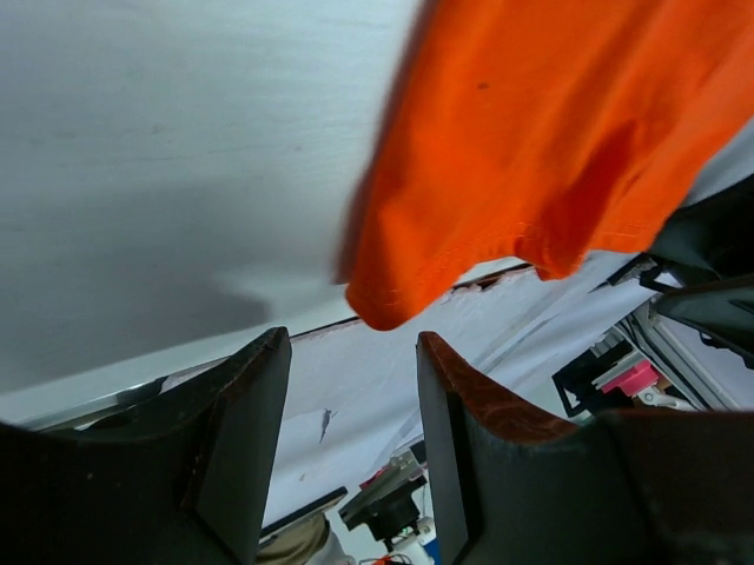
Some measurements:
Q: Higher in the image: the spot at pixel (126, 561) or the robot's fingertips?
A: the robot's fingertips
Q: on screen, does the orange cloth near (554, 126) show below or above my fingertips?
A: above
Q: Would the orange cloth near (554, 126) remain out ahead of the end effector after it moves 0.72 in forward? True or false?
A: true
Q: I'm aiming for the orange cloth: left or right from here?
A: right
